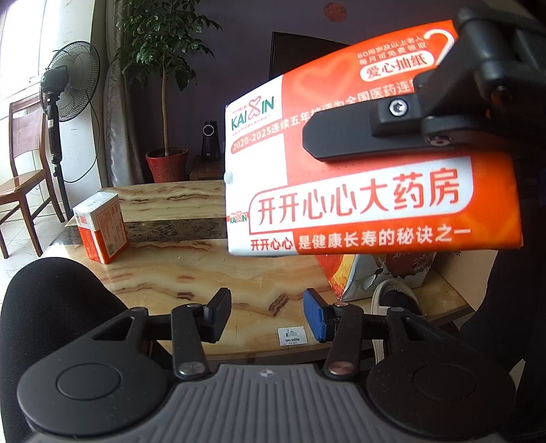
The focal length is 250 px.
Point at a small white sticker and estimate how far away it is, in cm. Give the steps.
Position in the image: (289, 336)
Edges: (278, 337), (306, 334)
Size in pixels = √((306 − 278)² + (337 − 334)²) = 28 px
True size ≈ 4.3 cm
Depth = focal length × true size / size in pixels = 250 × 4.3 / 28 = 38.4 cm
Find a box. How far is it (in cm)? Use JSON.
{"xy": [99, 220], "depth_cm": 43.7}
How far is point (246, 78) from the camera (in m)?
1.48
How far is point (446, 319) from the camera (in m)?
0.42
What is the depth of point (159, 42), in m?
0.84
